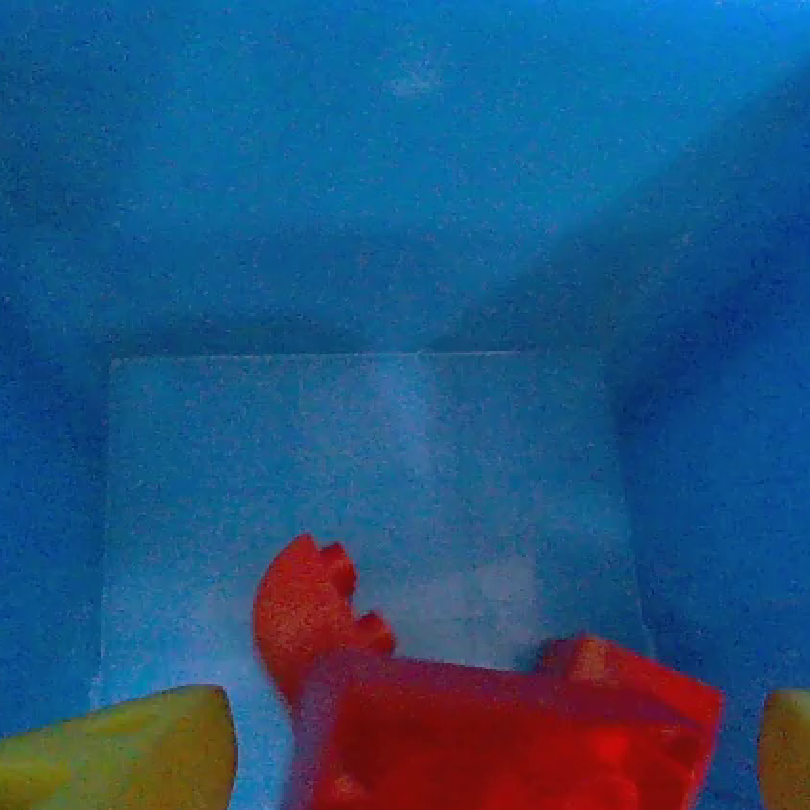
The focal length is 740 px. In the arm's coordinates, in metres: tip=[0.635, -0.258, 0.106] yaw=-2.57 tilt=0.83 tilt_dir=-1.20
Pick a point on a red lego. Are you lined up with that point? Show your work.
Red lego: at (395, 776)
Going straight down, the gripper lands at: (417, 723)
Offset right in the image ≈ -0.012 m
Offset up in the image ≈ -0.005 m
Image right, in the arm's axes = (cos(yaw), sin(yaw)) = (cos(-2.57), sin(-2.57)) = (-0.841, -0.541)
Image up, in the arm's axes = (-sin(yaw), cos(yaw)) = (0.541, -0.841)
Move = offset right × image right + offset up × image up = -0.012 × (-0.841, -0.541) + (-0.005) × (0.541, -0.841) = (0.007, 0.011) m
Goal = tip + move = (0.635, -0.258) + (0.007, 0.011) = (0.642, -0.247) m
Distance to move = √(0.007² + 0.011²) = 0.013 m
Lined up (within 0.02 m)? 0.013 < 0.02, so yes
